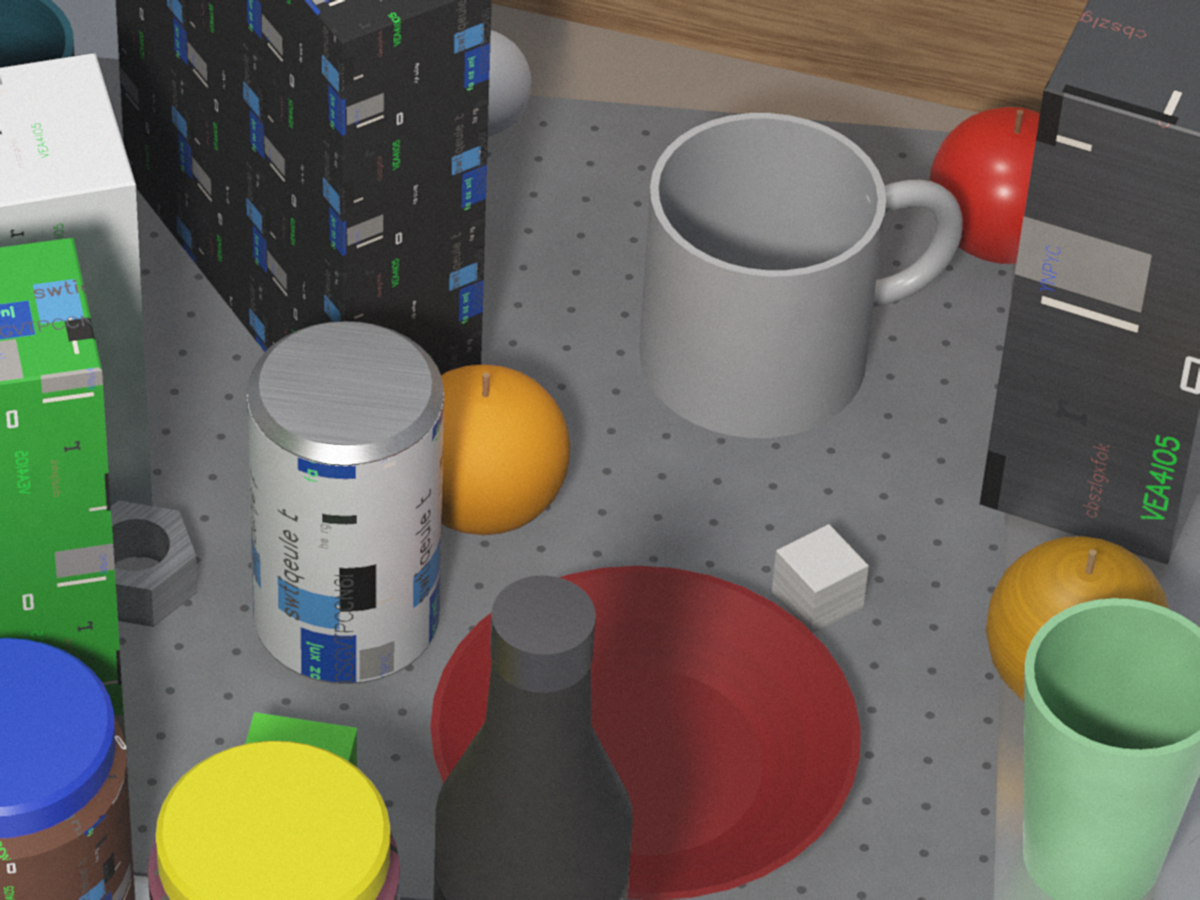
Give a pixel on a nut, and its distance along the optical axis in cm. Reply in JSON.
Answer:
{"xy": [161, 545], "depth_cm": 154.8}

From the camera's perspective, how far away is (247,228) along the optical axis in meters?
1.59

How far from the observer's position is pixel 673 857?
146.8 centimetres

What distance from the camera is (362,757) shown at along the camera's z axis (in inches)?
59.02

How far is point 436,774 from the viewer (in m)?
1.50

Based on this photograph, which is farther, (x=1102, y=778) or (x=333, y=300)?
(x=333, y=300)

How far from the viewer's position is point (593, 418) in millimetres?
1614

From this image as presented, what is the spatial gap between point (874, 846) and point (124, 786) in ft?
0.88

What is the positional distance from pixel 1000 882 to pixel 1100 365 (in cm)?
18.6

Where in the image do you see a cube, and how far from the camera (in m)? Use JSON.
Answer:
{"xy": [820, 578], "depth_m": 1.532}

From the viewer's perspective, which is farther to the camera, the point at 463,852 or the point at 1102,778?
the point at 1102,778

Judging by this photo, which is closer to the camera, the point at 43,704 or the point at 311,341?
the point at 43,704

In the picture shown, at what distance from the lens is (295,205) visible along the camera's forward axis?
1.54 m

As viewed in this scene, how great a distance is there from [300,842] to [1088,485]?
39.1 centimetres

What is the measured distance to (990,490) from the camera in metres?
1.58

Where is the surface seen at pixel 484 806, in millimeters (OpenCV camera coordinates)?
(-34, 106, 1285)

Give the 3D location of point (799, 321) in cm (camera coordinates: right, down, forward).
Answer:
(7.2, -4.7, 156.7)

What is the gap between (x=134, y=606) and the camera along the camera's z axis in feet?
5.02

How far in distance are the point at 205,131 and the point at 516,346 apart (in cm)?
14.5
